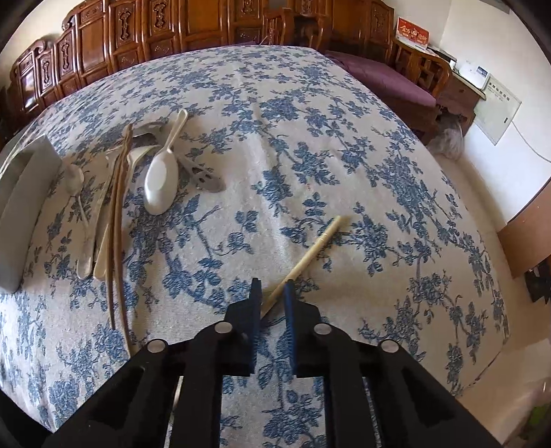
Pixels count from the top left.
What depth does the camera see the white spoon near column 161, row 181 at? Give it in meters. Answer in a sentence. From the lens, the white spoon near column 161, row 181 is about 0.153 meters away.
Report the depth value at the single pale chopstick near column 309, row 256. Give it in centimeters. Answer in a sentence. From where the picture was taken, the single pale chopstick near column 309, row 256 is about 14.3 centimeters away.
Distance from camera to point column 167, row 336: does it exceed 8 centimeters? Yep.
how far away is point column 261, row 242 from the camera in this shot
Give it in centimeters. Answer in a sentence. Point column 261, row 242 is at a depth of 14.7 centimeters.
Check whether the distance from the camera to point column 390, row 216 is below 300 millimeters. Yep.
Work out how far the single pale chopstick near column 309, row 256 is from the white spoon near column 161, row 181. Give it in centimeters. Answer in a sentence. A string stretched from the single pale chopstick near column 309, row 256 to the white spoon near column 161, row 181 would measure 12.5 centimeters.
